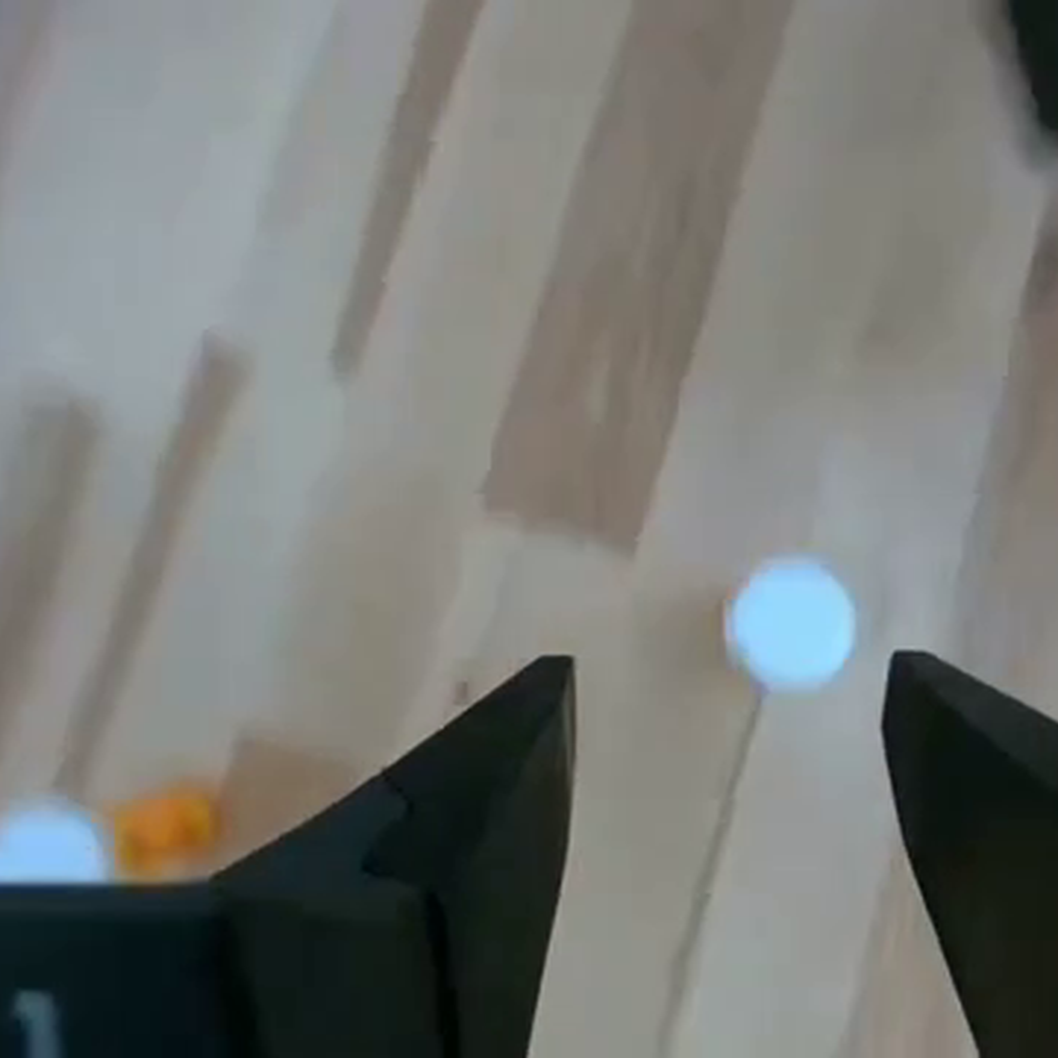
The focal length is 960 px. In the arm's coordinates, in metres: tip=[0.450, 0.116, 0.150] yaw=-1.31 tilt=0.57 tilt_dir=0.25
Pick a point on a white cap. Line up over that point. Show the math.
White cap: pixel (789, 624)
Going straight down, the gripper lands at: (680, 718)
Gap right in the image ≈ 0.020 m
Gap up in the image ≈ 0.018 m
Image right, in the arm's axes = (cos(yaw), sin(yaw)) = (cos(-1.31), sin(-1.31)) = (0.258, -0.966)
Image up, in the arm's axes = (-sin(yaw), cos(yaw)) = (0.966, 0.258)
Move = gap right × image right + gap up × image up = 0.020 × (0.258, -0.966) + 0.018 × (0.966, 0.258) = (0.023, -0.015) m
New position = tip + move = (0.450, 0.116) + (0.023, -0.015) = (0.473, 0.101) m
Length of the move = √(0.023² + (-0.015)²) = 0.027 m
Already lined up (within 0.02 m)? 0.027 ≥ 0.02, so no
